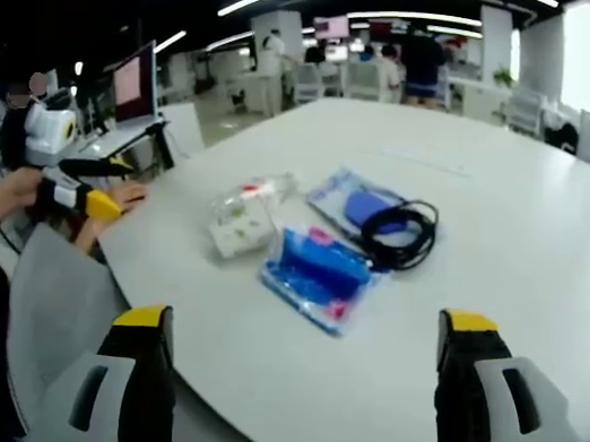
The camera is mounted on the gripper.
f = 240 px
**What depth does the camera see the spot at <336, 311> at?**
Roughly 24.1 cm.

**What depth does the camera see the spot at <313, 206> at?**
Roughly 40.1 cm.

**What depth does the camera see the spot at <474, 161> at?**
Roughly 47.1 cm.

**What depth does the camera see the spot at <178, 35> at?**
Roughly 365.3 cm.

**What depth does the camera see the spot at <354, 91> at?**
Roughly 252.5 cm.

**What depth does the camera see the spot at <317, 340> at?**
Roughly 22.4 cm.

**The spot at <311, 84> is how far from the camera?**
Roughly 288.5 cm.

